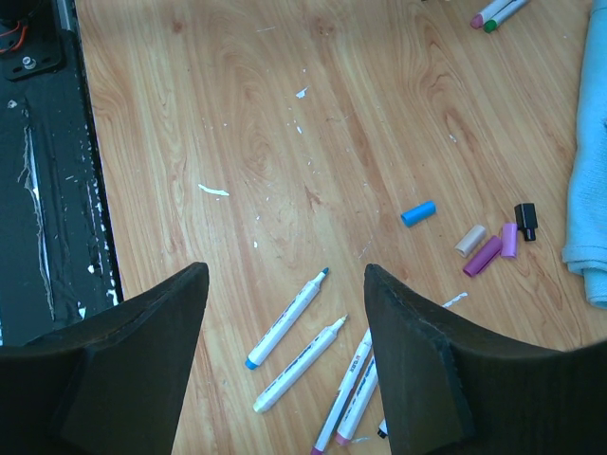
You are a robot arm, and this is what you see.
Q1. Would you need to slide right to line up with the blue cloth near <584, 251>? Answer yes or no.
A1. Yes

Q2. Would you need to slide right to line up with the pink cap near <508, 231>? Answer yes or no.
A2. Yes

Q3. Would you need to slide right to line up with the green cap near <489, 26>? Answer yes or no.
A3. Yes

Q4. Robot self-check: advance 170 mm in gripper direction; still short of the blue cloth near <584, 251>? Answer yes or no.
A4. No

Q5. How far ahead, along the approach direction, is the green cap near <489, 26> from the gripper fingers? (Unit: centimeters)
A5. That'd be 32.1 cm.

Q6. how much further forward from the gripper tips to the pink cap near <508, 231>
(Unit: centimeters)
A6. 12.5 cm.

